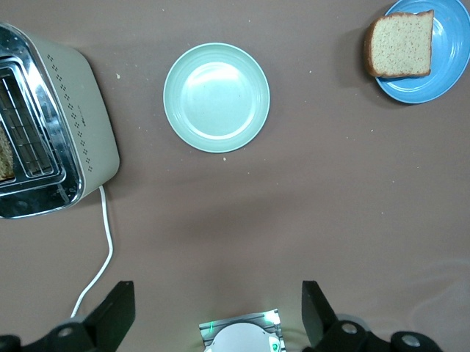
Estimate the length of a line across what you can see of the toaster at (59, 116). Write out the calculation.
Actual size ≈ 24.9 cm
Edges: (59, 44), (59, 209)
Size in the image = 209 − 44 = 165 px
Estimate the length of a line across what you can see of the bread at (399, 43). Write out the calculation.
Actual size ≈ 12.6 cm
Edges: (364, 43), (430, 43)
Size in the image = 430 − 364 = 66 px
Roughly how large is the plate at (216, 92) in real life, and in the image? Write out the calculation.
Actual size ≈ 19.9 cm
Edges: (217, 42), (217, 152)
Size in the image = 152 − 42 = 110 px
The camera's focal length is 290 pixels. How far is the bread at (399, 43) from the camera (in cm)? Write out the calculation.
Distance = focal length × actual size ÷ size in the image = 290 × 12.6 ÷ 66 = 55.4 cm
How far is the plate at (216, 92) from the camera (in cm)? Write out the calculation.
Distance = focal length × actual size ÷ size in the image = 290 × 19.9 ÷ 110 = 52.5 cm
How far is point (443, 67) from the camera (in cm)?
55.7
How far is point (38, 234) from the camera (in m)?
0.597
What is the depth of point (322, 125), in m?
0.583
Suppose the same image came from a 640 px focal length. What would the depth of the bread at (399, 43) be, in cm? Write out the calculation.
Distance = focal length × actual size ÷ size in the image = 640 × 12.6 ÷ 66 = 122.2 cm
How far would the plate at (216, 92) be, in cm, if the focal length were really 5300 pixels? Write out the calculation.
Distance = focal length × actual size ÷ size in the image = 5300 × 19.9 ÷ 110 = 958.8 cm
